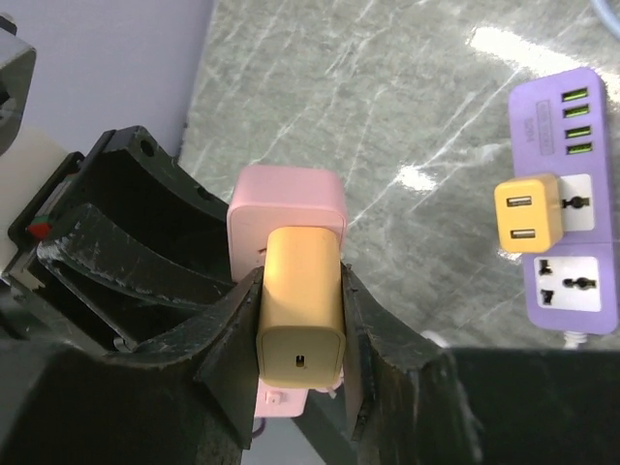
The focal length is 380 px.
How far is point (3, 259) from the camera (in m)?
0.12
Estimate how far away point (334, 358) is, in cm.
12.2
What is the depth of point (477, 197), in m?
0.29
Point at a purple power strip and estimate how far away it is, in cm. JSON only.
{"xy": [541, 116], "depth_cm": 23.1}
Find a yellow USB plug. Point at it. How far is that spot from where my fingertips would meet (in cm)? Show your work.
Where the fingertips would meet: pixel (303, 278), depth ≈ 14.9 cm
Yellow USB plug: pixel (528, 208), depth ≈ 20.2 cm
Forward = object depth − fingertip depth = 20.2 − 14.9 = 5.3 cm
Right of the fingertips ≈ 11.8 cm
Down from the fingertips ≈ -3.0 cm
Total distance = √(forward² + right² + down²) = √(5.3² + 11.8² + (-3.0)²) = 13.3 cm
